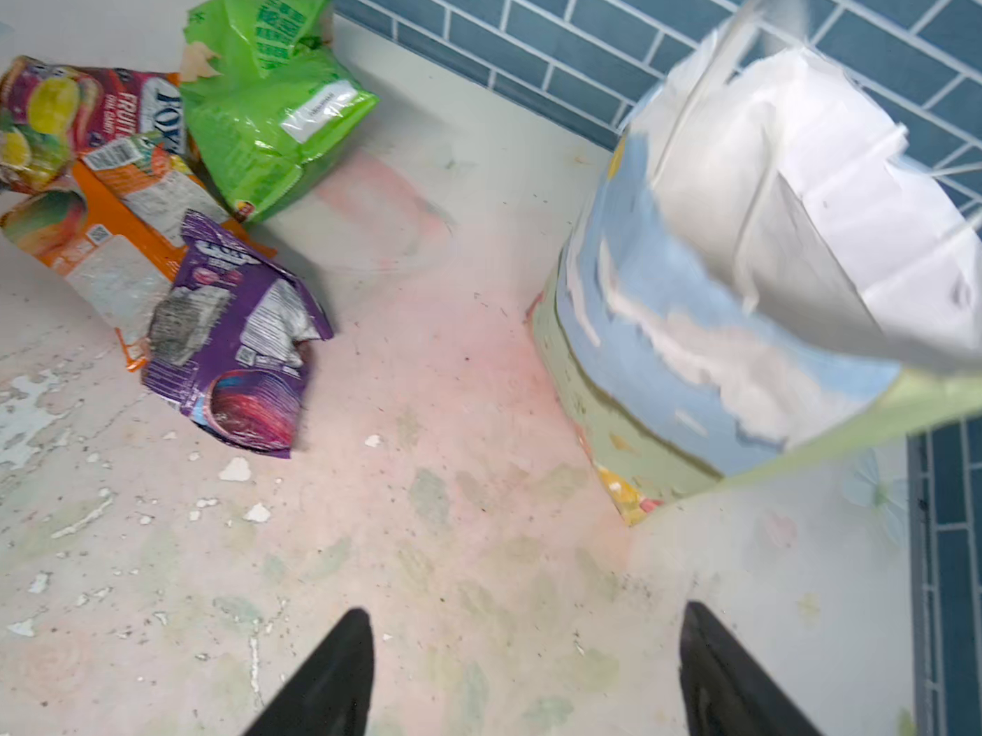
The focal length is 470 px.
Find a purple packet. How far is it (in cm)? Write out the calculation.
Position in the image: (235, 316)
Edge pixels: (202, 428), (265, 257)
Span in pixels = √((265 − 202)² + (428 − 257)²) = 182 px
Actual span ≈ 13.0 cm
Depth = focal length × actual span / span in pixels = 470 × 13.0 / 182 = 33.6 cm
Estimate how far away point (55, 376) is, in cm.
35.6
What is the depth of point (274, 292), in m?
0.370
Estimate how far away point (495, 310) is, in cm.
47.0
